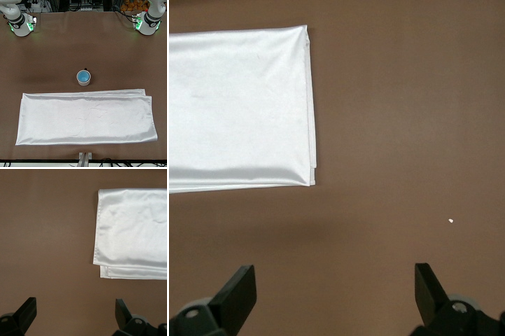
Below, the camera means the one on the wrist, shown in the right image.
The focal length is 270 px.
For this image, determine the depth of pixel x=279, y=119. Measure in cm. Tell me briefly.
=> 61.1 centimeters from the camera.
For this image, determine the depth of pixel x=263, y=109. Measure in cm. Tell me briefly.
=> 61.4 centimeters from the camera.
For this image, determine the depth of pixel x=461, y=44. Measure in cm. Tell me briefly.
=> 58.3 centimeters from the camera.
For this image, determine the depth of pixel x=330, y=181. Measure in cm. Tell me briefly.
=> 61.4 centimeters from the camera.
